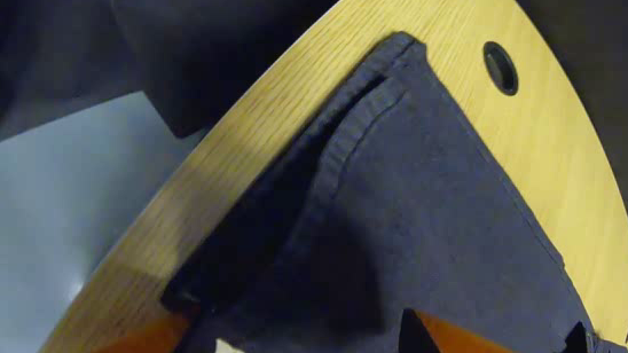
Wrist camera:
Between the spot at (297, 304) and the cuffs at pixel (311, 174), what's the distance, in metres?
0.067 metres

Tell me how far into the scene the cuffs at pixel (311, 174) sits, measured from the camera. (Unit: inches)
6.5 inches

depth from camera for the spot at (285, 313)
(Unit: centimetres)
15.4 centimetres

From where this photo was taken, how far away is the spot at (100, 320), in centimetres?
12.1 centimetres

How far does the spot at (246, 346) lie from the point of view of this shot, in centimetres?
14.4 centimetres

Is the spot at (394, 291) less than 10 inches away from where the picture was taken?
yes

